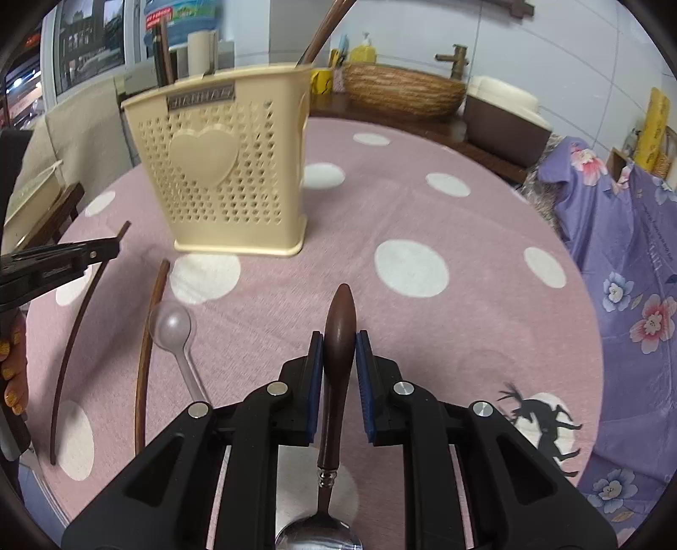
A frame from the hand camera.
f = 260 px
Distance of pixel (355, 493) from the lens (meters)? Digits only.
0.107
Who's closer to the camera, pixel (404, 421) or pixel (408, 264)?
pixel (404, 421)
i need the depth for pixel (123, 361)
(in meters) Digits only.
0.142
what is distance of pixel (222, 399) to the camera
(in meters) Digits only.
0.139
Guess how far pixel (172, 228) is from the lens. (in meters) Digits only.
0.206
